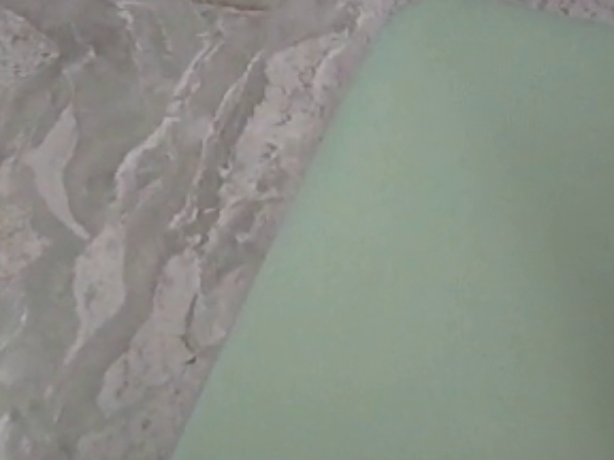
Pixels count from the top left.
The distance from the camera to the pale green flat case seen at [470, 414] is 4.5 in.
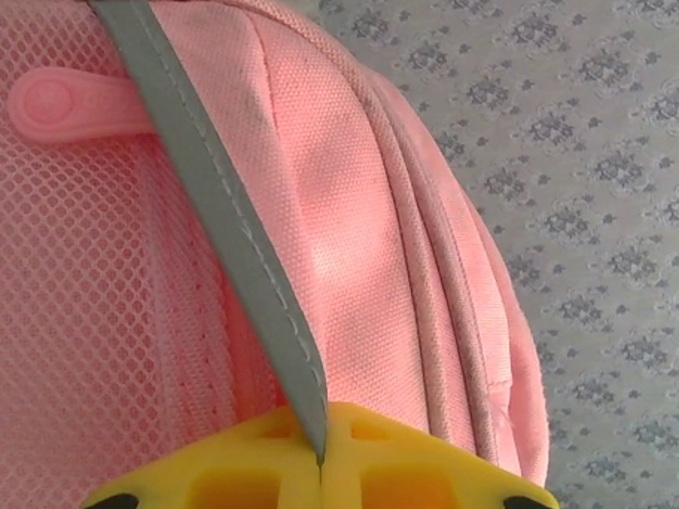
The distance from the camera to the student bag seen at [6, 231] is 3.8 in.
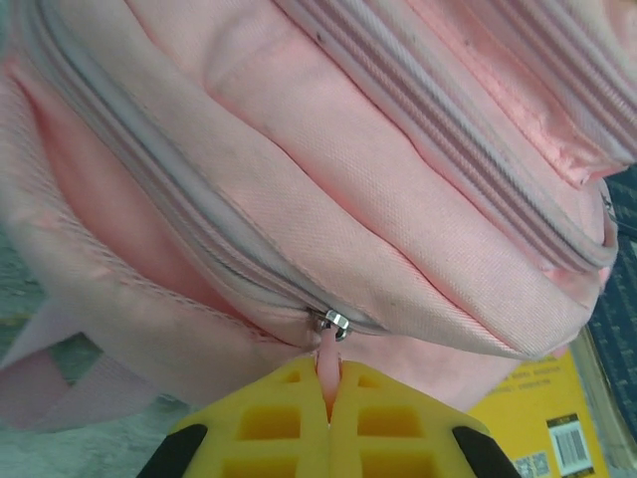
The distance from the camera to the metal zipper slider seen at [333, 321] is 3.9 in.
